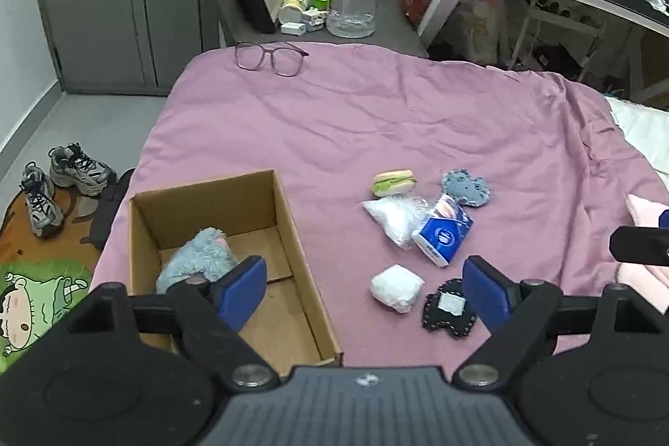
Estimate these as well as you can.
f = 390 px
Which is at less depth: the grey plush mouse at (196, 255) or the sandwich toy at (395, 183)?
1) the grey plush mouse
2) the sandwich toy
1
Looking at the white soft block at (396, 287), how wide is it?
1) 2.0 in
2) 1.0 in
1
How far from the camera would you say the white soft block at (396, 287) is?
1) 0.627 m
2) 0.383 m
2
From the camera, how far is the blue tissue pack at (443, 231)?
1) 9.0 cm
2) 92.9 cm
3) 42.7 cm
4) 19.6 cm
3
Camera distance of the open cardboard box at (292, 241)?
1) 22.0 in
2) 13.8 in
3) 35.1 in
2
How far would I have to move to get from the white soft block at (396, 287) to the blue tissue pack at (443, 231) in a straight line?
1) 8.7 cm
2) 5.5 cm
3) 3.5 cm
1
